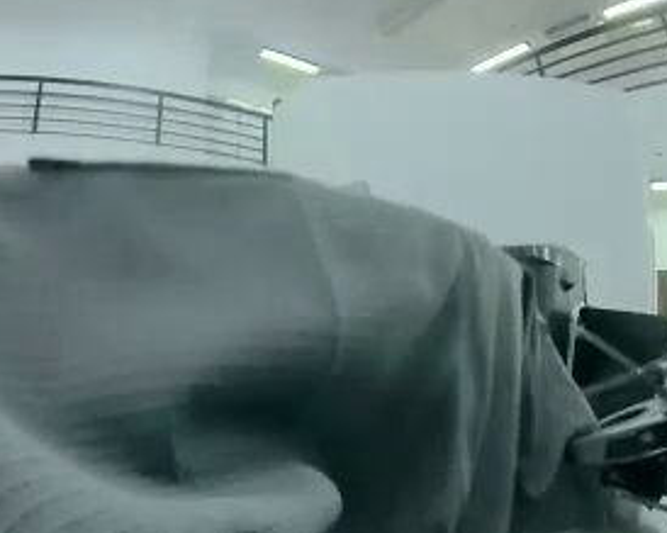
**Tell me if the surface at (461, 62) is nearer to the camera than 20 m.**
yes

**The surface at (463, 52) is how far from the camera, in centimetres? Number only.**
741.4

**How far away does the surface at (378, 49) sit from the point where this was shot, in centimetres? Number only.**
693.1

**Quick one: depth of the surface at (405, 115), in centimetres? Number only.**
328.5

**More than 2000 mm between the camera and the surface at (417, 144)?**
yes

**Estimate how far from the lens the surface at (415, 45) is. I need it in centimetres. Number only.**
730.7

